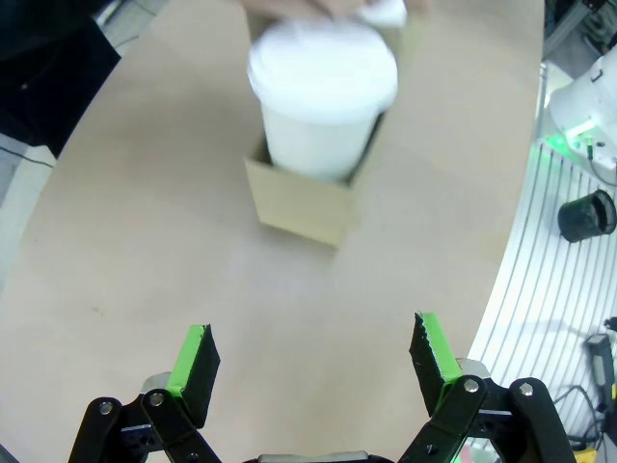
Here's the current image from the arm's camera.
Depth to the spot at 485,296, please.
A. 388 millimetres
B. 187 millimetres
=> A
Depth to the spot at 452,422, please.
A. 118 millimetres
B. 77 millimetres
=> B
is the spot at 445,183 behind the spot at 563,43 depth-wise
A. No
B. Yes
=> A
